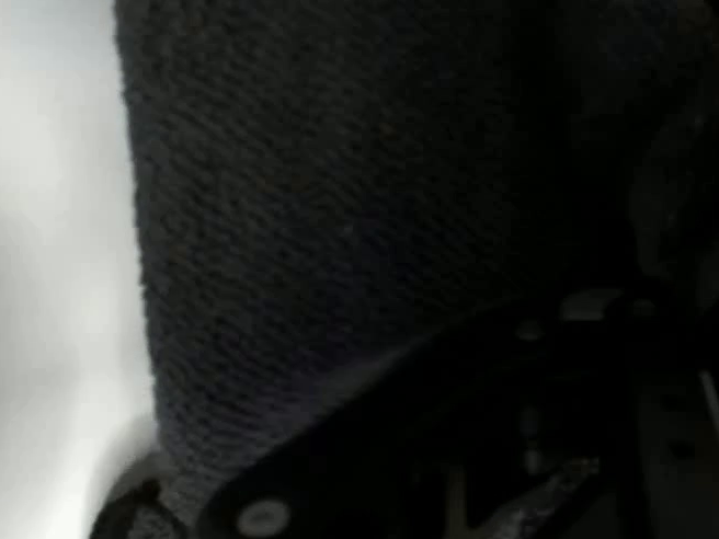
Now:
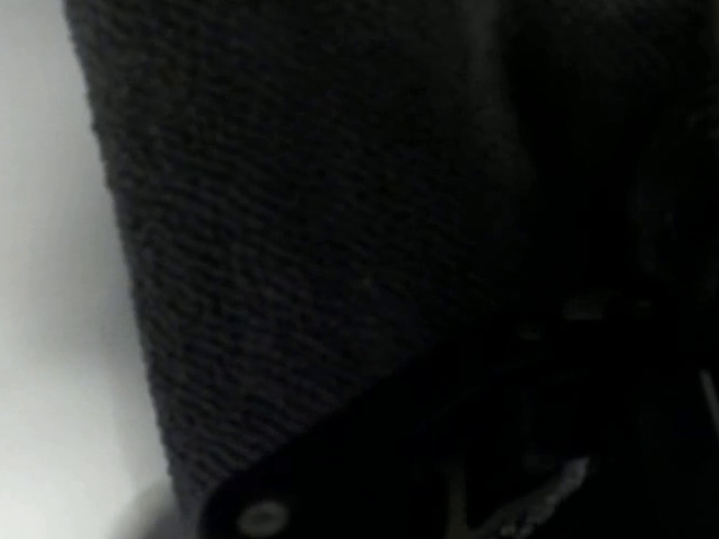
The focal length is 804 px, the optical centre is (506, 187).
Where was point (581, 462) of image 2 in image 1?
on the gripper
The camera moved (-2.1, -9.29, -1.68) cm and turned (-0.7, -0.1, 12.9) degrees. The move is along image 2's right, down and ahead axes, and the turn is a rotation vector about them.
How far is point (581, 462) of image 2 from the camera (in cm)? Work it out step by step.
In image 1: it moves with the camera, so can't triangulate
Estimated depth ≈ 12.5 cm
